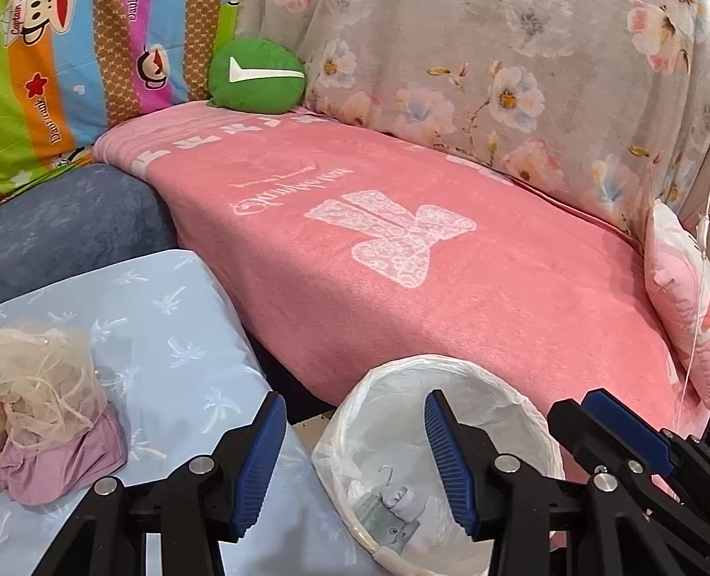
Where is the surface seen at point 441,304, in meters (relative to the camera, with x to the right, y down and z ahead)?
(0.106, 0.020, 0.413)

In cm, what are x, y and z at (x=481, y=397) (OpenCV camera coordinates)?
(15.0, 12.7, 37.3)

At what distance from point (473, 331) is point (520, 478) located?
33.6 cm

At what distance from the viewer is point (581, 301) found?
0.48 meters

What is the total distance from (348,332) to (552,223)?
0.56 metres

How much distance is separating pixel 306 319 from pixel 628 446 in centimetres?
44.0

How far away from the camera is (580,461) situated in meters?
0.10

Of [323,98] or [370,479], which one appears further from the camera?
[323,98]

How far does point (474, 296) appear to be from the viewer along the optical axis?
44.0 centimetres

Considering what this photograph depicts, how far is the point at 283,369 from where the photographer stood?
1.909 feet

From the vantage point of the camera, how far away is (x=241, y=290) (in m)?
0.56

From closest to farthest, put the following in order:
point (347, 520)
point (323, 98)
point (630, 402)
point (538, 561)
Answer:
point (538, 561)
point (347, 520)
point (630, 402)
point (323, 98)

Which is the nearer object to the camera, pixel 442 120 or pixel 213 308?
pixel 213 308

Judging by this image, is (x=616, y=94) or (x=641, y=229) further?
(x=641, y=229)

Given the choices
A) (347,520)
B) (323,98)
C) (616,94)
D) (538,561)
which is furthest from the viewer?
(323,98)

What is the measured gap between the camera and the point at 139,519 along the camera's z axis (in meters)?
0.06

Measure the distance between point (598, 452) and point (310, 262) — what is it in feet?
1.30

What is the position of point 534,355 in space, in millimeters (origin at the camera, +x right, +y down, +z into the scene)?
(218, 79, 372)

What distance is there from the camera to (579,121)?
651mm

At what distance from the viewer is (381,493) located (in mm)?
453

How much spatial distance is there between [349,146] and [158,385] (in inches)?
27.70

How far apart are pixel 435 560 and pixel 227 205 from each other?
1.971ft

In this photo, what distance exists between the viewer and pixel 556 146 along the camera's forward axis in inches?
28.59
